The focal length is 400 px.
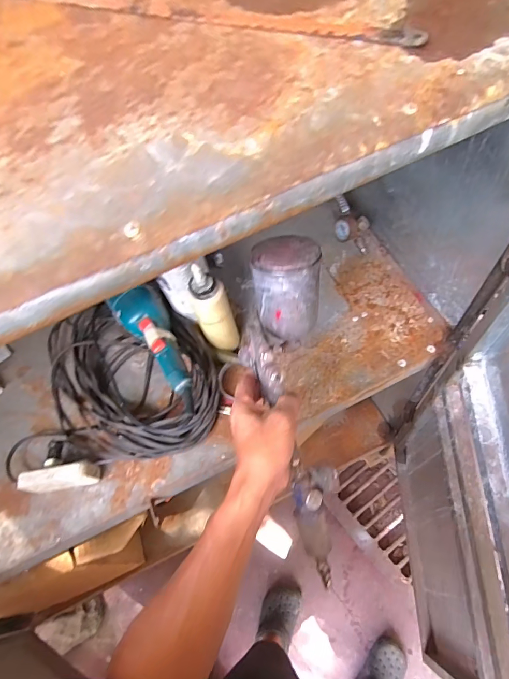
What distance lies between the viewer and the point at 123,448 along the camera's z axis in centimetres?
61.8

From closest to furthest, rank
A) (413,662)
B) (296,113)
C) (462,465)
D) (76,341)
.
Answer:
(296,113)
(462,465)
(76,341)
(413,662)

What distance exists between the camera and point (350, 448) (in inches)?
44.65

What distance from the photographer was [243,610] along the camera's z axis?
122.8 centimetres

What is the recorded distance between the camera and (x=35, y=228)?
222 mm

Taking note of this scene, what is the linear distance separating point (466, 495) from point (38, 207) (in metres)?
0.66

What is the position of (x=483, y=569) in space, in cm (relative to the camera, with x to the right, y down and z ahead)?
(35.1, 35.1, 53.8)

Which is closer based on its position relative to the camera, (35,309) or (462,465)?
(35,309)

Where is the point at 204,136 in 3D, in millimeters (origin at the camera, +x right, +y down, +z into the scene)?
(-26, -109, 243)

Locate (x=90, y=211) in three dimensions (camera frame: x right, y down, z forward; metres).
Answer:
(-0.083, -0.063, 0.225)

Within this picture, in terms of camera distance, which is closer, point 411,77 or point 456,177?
point 411,77

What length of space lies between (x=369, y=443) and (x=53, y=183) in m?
1.09

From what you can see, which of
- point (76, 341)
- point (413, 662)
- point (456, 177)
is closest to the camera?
point (456, 177)

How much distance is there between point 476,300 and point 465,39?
379 mm

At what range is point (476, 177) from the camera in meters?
0.52

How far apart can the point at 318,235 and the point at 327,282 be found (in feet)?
0.33

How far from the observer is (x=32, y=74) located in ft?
0.96

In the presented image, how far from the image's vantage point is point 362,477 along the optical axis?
1.38m

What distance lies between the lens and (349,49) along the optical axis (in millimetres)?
265

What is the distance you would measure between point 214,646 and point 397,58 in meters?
0.48

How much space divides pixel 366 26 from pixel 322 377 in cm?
46.9

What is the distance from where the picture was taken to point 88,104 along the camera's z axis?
0.885 feet

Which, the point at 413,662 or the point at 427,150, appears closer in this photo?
the point at 427,150
